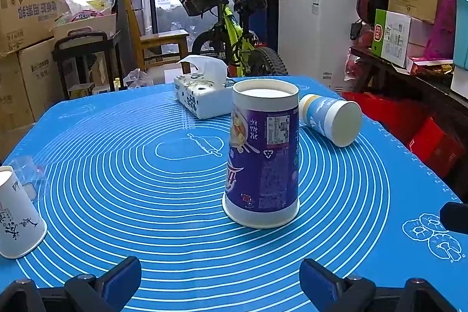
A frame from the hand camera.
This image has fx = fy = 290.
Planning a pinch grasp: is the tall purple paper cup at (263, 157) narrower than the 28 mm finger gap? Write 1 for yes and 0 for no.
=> 0
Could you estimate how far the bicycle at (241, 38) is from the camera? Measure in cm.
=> 105.2 cm
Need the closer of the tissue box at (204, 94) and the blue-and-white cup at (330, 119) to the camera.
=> the blue-and-white cup
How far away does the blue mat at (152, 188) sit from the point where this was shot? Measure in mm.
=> 320 mm
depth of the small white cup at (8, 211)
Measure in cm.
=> 21.4 cm
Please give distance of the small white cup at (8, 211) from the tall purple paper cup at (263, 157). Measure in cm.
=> 23.7 cm
